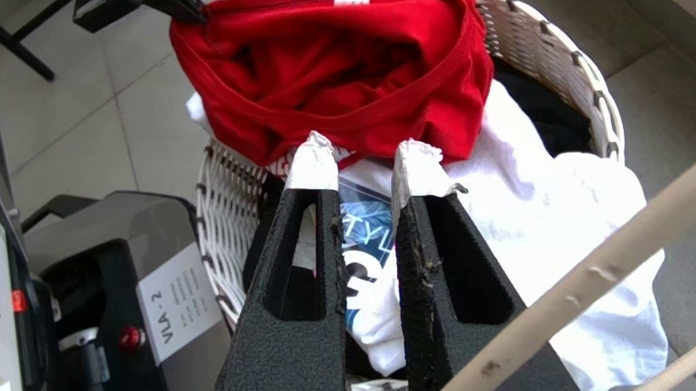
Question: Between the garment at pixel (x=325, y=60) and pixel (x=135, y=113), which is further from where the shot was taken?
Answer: pixel (x=135, y=113)

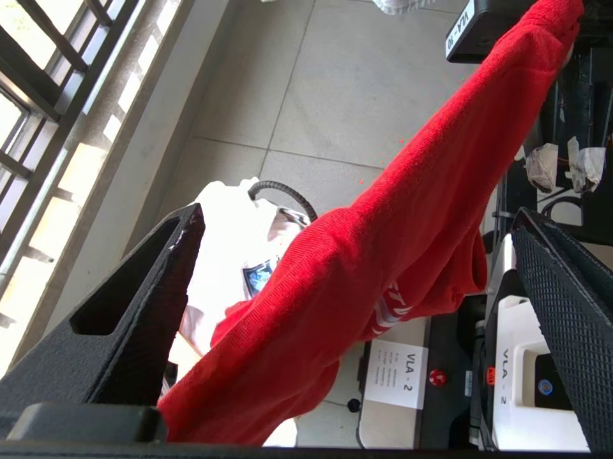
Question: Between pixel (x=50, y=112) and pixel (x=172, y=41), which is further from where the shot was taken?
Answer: pixel (x=172, y=41)

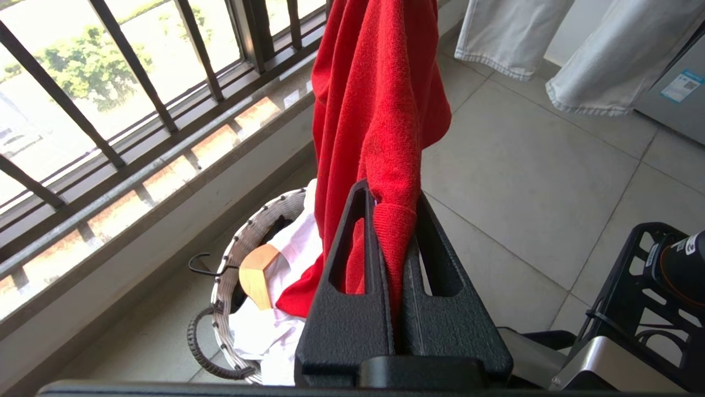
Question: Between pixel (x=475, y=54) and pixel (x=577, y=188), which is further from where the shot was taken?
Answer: pixel (x=577, y=188)

